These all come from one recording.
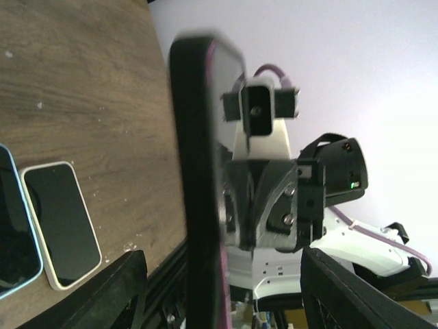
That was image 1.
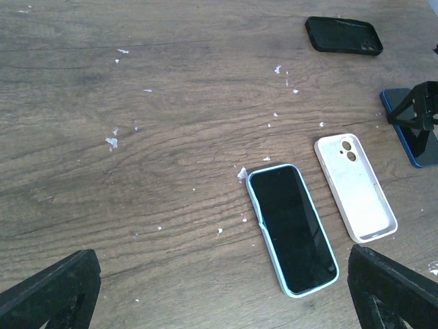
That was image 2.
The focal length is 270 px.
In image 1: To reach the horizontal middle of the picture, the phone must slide right.
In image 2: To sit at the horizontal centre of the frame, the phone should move left.
